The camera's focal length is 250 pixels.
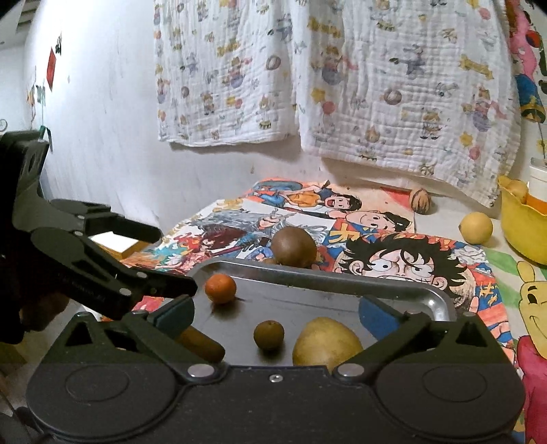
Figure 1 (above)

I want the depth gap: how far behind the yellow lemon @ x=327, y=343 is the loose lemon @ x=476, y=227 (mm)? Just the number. 159
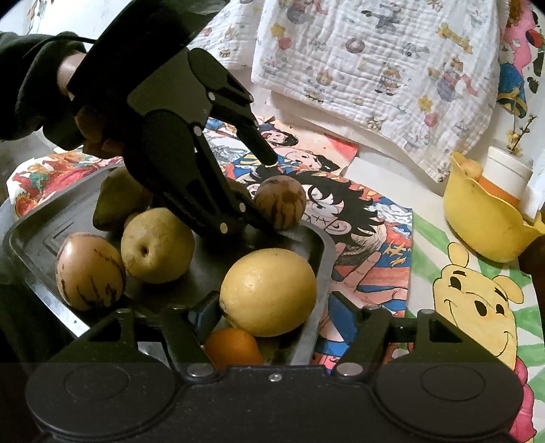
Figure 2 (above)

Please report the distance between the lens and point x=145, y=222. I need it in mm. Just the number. 153
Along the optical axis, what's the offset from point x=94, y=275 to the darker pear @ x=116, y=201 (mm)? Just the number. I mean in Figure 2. 66
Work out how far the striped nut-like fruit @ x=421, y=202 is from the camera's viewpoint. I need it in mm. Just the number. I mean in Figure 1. 442
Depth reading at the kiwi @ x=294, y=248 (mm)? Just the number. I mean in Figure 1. 318
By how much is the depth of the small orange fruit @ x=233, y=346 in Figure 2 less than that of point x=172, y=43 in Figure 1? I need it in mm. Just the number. 446
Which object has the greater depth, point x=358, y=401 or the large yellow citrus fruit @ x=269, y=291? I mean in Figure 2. large yellow citrus fruit @ x=269, y=291
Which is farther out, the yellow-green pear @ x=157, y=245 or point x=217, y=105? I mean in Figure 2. point x=217, y=105
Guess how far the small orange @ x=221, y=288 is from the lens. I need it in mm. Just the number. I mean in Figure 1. 263
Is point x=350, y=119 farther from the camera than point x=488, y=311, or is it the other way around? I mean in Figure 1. point x=350, y=119
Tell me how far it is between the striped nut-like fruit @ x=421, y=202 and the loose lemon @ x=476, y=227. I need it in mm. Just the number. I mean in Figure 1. 138
